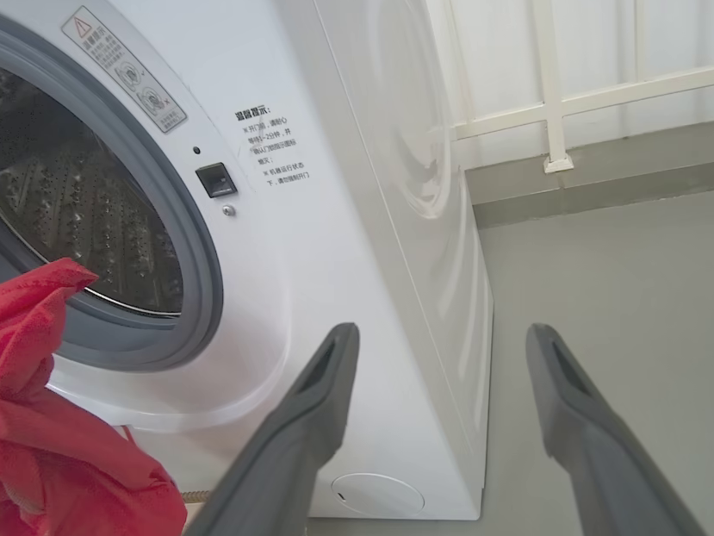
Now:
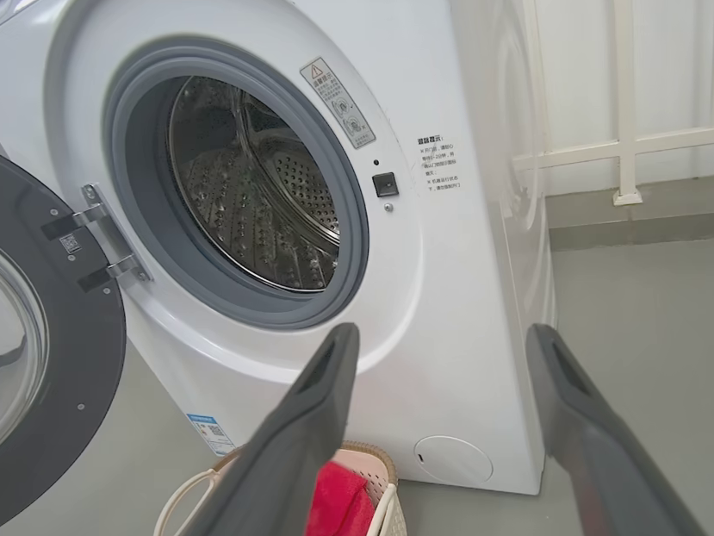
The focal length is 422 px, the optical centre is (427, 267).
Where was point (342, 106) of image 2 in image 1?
[130, 74]
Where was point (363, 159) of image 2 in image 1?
[178, 147]
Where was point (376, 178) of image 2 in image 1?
[202, 172]
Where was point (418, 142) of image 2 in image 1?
[237, 118]
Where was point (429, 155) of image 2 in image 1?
[257, 135]
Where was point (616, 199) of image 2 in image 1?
[546, 166]
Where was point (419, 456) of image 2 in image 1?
[339, 494]
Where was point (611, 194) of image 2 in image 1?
[542, 161]
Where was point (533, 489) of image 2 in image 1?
[473, 513]
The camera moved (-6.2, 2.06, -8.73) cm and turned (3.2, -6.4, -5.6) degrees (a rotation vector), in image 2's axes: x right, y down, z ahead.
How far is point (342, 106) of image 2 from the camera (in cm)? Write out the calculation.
Same point in image 1: (130, 74)
Lens distortion: too large to triangulate
Estimated depth ≈ 34.9 cm
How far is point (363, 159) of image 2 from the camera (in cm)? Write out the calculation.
Same point in image 1: (178, 147)
Lens distortion: small
Without the rotation = (178, 147) rotated by (-3.2, 6.4, 5.6) degrees = (252, 158)
Disparity in x = 252 − 363 = -111 px
Pixels from centre = 252 − 427 = -175 px
Depth = (focal length × move right − pixels from centre × move ahead) / disparity = (422 × (-6.2) − (-175) × (-8.73)) / (-111) = (-2616.4 − 1527.75) / (-111) = -4144.15 / (-111) = 37.3 cm
